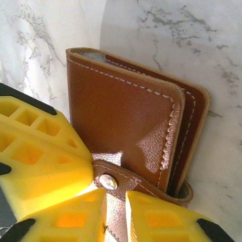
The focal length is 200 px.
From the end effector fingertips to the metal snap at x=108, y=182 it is 0.9 cm.
